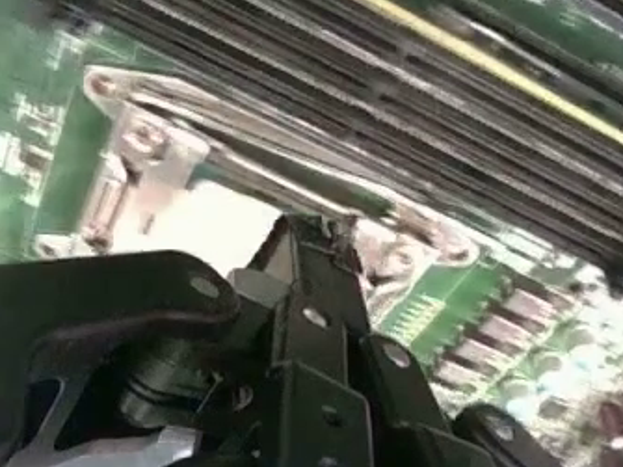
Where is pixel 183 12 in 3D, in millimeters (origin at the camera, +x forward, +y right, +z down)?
(154, -26, -45)

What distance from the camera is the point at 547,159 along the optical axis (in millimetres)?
169

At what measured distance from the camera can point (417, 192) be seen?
177 mm

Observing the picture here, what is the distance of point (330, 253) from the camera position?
0.151 meters

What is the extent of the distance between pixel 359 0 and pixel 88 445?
0.099 metres

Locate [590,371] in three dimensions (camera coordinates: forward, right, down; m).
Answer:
(0.209, 0.078, 0.039)

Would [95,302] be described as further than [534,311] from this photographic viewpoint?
No

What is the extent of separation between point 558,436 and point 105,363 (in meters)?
0.170

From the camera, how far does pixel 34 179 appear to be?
0.187m

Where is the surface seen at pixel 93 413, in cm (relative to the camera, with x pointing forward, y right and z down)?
(10.1, -3.1, 2.5)

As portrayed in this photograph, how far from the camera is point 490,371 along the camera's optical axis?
21.4cm

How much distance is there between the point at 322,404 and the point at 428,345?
123 mm

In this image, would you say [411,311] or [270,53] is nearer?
[270,53]

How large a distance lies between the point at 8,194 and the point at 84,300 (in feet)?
0.373

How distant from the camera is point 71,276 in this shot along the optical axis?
3.72 inches

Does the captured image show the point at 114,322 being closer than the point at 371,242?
Yes

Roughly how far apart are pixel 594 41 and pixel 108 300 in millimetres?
111

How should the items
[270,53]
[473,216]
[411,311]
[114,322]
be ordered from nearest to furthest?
[114,322] < [270,53] < [473,216] < [411,311]

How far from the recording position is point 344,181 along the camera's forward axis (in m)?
0.177

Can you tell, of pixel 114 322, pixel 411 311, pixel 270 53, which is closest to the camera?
pixel 114 322

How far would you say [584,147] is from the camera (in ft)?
0.541

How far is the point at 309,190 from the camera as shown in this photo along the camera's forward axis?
178mm
